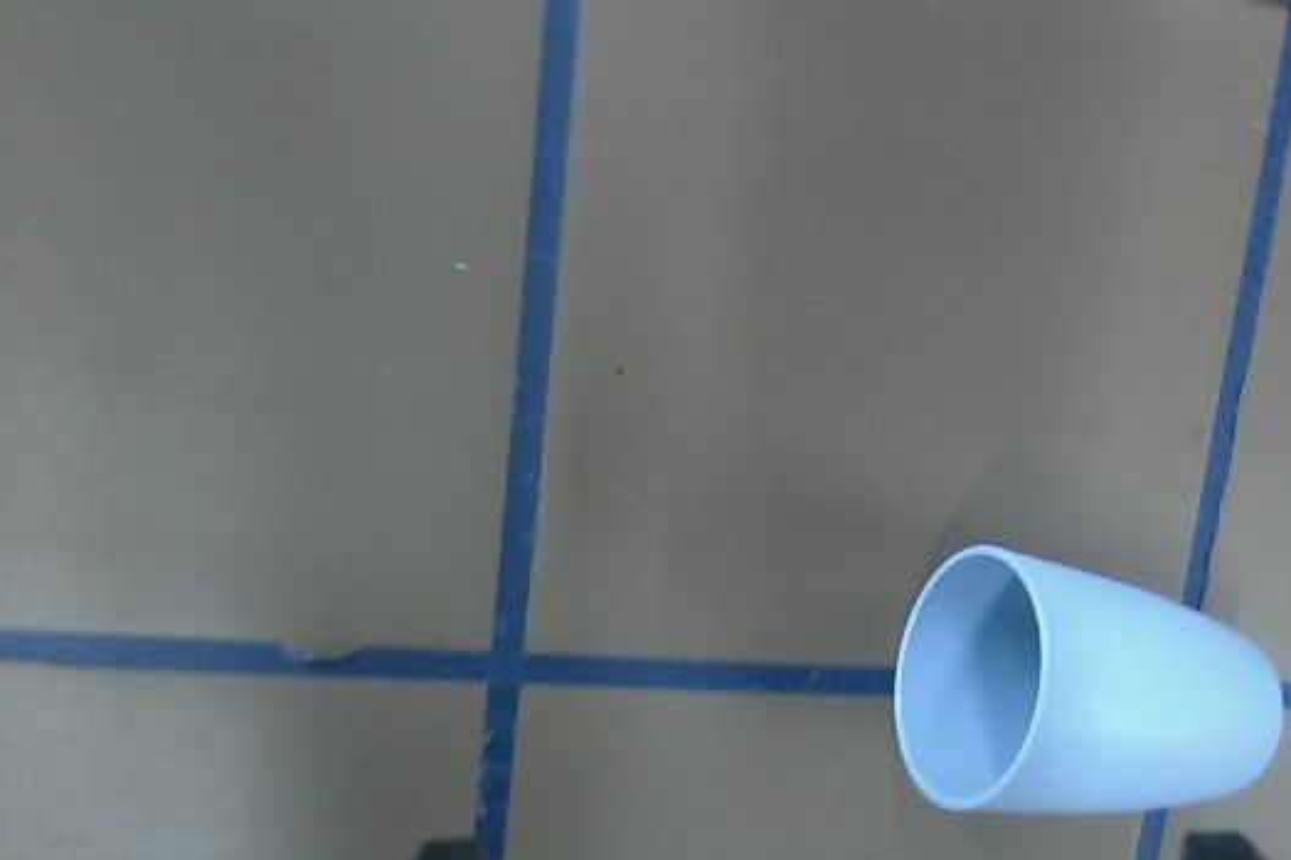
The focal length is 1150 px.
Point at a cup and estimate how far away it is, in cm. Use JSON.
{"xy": [1058, 688], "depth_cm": 31.8}
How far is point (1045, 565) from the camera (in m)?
0.344
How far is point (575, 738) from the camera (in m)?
0.362
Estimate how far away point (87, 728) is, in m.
0.325
